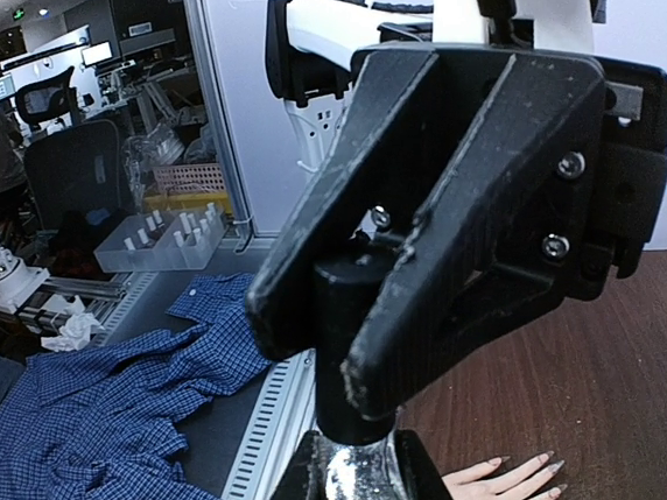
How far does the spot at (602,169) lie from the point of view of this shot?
0.084 m.

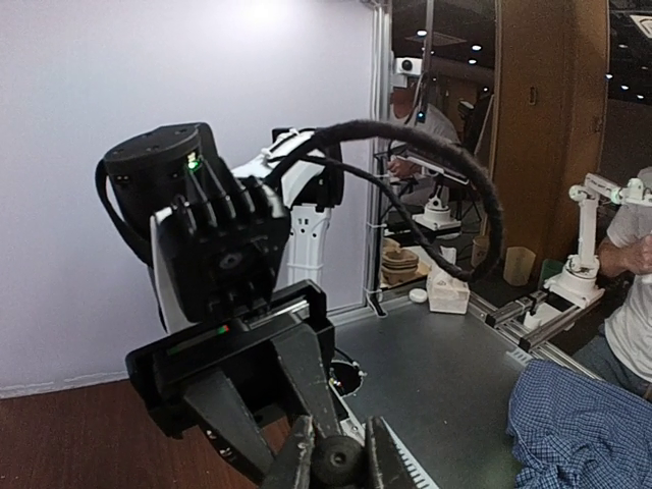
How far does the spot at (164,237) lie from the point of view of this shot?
0.077 m.

